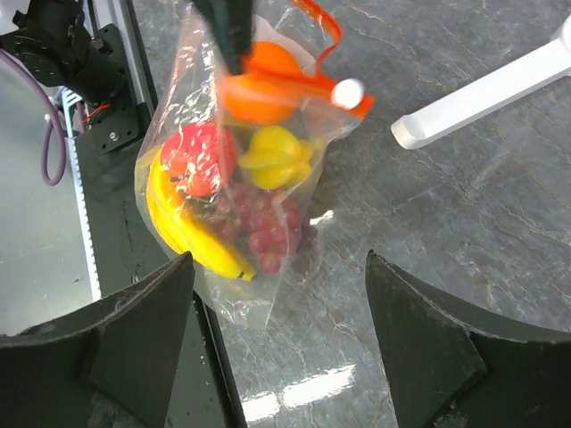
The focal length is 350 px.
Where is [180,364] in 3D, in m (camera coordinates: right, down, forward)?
(-0.108, 0.157, 0.364)

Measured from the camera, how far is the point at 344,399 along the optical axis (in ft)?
1.025

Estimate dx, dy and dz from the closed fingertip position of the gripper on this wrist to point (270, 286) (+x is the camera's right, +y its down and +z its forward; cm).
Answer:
(-1.0, 4.6, 17.7)

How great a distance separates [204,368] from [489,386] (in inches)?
13.45

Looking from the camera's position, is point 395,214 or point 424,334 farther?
point 395,214

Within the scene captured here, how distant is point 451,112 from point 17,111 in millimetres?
603

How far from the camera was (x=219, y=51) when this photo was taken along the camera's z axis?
0.578 ft

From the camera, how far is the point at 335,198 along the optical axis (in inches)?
13.97

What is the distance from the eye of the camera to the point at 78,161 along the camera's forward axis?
0.468 meters

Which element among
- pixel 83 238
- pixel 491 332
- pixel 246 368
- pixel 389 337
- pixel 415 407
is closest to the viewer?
pixel 491 332

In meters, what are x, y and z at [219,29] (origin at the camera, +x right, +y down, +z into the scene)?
(-0.030, -0.088, 0.164)

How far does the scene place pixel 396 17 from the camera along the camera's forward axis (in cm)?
37.9

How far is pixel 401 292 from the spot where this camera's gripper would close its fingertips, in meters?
0.058

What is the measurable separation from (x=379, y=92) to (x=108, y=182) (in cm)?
34.6

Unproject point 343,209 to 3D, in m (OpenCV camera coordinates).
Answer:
(0.059, -0.006, 0.351)

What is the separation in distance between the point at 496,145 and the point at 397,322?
28.5 centimetres

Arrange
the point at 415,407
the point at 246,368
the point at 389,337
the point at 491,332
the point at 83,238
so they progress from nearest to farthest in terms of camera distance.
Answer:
the point at 491,332, the point at 415,407, the point at 389,337, the point at 246,368, the point at 83,238

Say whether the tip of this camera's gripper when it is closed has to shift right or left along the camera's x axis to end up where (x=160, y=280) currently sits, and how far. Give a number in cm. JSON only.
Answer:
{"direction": "left", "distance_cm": 3.8}

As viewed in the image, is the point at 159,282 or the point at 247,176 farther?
the point at 247,176

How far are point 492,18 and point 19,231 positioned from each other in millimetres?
626

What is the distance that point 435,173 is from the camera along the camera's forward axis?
0.332 meters

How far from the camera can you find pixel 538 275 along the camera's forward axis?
290 mm

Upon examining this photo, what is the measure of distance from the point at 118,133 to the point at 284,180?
0.903 ft

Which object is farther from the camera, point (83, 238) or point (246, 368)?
point (83, 238)

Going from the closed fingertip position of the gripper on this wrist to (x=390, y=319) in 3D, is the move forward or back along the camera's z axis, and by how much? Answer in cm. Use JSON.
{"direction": "back", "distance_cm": 3.4}

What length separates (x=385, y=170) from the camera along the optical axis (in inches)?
13.63

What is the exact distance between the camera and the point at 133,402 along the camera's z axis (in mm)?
89
